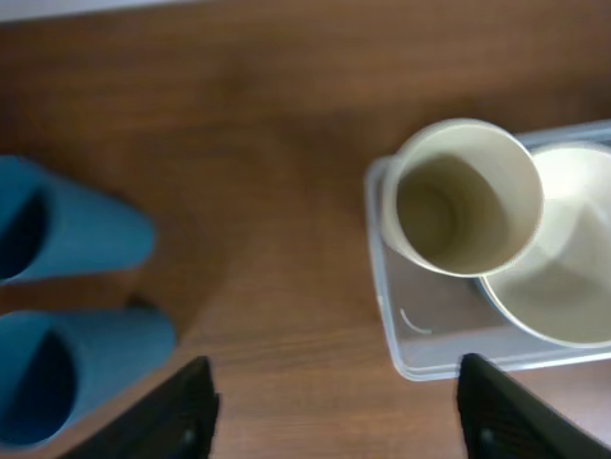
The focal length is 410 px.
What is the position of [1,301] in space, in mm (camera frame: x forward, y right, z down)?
(483, -335, 80)

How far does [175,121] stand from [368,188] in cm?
23.0

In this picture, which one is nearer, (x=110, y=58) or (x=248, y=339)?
(x=248, y=339)

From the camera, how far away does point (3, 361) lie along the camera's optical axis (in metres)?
0.334

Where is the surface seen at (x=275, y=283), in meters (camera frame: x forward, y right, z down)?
(0.446, -0.031, 0.058)

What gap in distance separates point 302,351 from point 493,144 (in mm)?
287

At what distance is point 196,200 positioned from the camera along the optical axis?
0.466m

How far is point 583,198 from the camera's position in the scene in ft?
1.243

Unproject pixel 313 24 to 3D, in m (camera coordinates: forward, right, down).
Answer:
(0.469, 0.010, -0.232)

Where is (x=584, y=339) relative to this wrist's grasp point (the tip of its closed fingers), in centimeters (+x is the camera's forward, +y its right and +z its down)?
(21.9, 21.9, 5.5)

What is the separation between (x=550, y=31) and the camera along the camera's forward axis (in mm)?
434

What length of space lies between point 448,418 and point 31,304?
1.532ft

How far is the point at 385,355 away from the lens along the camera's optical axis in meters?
0.424

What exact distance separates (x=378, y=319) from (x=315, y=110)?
0.778 feet

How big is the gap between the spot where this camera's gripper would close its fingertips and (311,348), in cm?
35.2

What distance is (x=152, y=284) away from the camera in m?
0.463

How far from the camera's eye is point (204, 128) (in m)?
0.473

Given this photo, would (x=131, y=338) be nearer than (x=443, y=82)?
Yes

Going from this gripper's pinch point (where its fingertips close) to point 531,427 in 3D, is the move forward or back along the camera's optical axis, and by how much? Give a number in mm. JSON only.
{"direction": "back", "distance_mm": 36}

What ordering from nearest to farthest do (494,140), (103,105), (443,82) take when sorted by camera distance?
1. (494,140)
2. (443,82)
3. (103,105)

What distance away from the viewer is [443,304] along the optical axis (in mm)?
420

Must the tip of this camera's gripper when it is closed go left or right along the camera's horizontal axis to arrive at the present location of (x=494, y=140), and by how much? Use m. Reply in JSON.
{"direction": "right", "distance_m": 0.108}

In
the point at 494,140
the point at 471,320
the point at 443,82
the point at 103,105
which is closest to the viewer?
the point at 494,140

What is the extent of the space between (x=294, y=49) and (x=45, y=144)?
30.5 cm

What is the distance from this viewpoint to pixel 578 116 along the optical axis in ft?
1.378

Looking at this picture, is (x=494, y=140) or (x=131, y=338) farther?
(x=131, y=338)

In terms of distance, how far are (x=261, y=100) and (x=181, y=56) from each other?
0.108m
